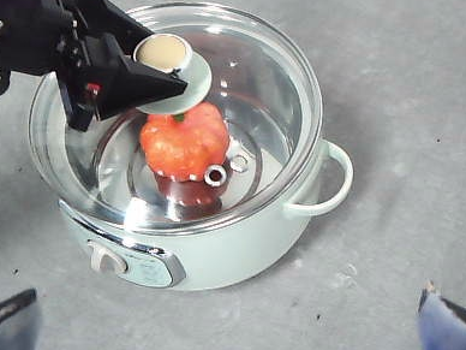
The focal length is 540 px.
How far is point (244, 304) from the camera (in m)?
0.51
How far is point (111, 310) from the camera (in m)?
0.51
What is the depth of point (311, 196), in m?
0.46
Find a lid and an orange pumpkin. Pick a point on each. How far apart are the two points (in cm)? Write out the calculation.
Lid: at (266, 95), depth ≈ 53.8 cm
Orange pumpkin: at (183, 143), depth ≈ 48.2 cm
Difference across the image ≈ 9.4 cm
Depth difference = 53.8 − 48.2 = 5.6 cm
Straight-line distance = √(difference across the image² + depth difference²) = √(9.4² + 5.6²) = 10.9 cm
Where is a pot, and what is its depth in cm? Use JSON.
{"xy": [151, 231], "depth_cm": 40.4}
